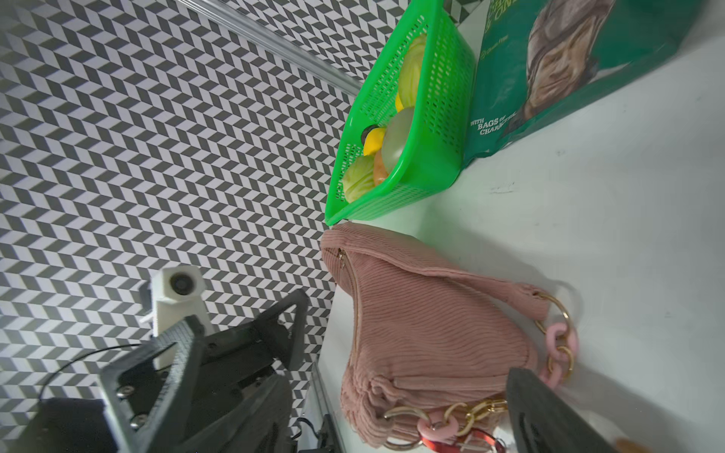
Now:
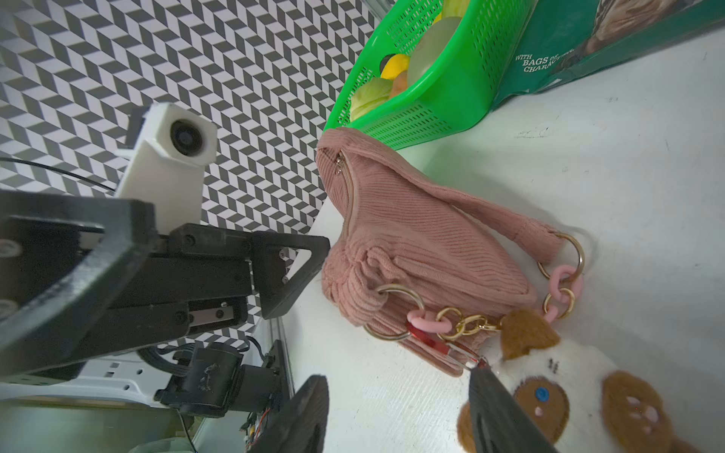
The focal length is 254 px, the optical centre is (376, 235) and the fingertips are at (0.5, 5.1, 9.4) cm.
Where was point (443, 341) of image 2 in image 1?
[454, 442]
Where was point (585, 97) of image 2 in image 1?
[537, 152]
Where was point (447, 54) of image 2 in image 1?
[410, 144]
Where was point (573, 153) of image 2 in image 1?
[540, 207]
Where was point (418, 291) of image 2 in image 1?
[420, 405]
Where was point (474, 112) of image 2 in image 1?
[448, 174]
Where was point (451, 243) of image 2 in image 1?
[447, 330]
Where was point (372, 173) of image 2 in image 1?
[369, 268]
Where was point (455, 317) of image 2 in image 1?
[462, 412]
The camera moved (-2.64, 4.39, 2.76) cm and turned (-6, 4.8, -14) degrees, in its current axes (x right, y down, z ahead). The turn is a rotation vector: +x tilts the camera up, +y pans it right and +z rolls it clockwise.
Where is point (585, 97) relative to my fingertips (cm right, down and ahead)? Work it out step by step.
Match in image 1: (537, 152)
Lens distortion: small
Corrected for the turn = (537, 152) rotated by (6, -4.8, 14) degrees = (531, 166)
Parallax in y = 166 - 97 = 69 px
Pixels from centre = 166 - 235 = -69 px
Depth = (focal length · move down - pixels from centre · move ahead) / parallax = (254 · 4.39 - (-69) · 2.76) / 69 = (1115.06 - (-190.44)) / 69 = 1305.5 / 69 = 18.9 cm
Right of the camera ≈ 15.5 cm
Down from the camera ≈ -9.6 cm
From the fingertips = (right, down, depth) - fingertips = (15.5, -9.6, 18.9) - (0.5, 5.1, 9.4) = (15.0, -14.7, 9.5) cm
Would closing now pinch that exact spot? no
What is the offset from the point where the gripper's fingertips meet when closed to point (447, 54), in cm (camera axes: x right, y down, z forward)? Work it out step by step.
Match in image 1: (410, 144)
Lens distortion: small
Corrected for the turn = (410, 144) rotated by (6, -4.8, 14) degrees = (415, 123)
Parallax in y = 123 - 54 = 69 px
Pixels from centre = 123 - 235 = -112 px
Depth = (focal length · move down - pixels from centre · move ahead) / parallax = (254 · 4.39 - (-112) · 2.76) / 69 = (1115.06 - (-309.12)) / 69 = 1424.18 / 69 = 20.6 cm
Right of the camera ≈ 5.7 cm
Down from the camera ≈ -13.7 cm
From the fingertips = (right, down, depth) - fingertips = (5.7, -13.7, 20.6) - (0.5, 5.1, 9.4) = (5.2, -18.8, 11.2) cm
Would closing now pinch that exact spot? no
